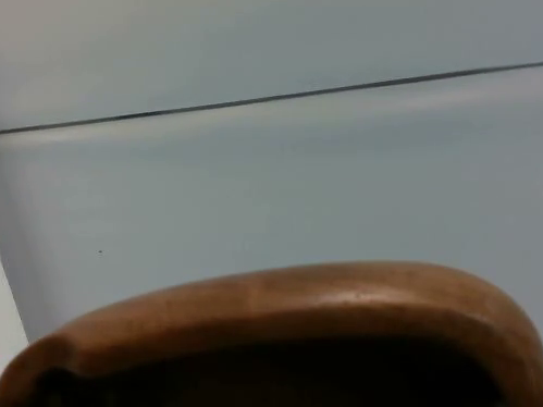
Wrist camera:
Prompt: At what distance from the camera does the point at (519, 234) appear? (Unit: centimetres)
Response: 52.4 centimetres.

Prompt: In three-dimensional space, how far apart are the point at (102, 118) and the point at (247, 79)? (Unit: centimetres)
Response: 11.8 centimetres.

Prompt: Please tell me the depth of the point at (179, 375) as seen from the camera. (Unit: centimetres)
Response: 11.2 centimetres.

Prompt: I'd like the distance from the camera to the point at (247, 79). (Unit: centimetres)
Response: 49.1 centimetres.

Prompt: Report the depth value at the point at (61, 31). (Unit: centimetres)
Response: 49.7 centimetres.

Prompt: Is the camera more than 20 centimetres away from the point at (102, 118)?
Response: Yes.

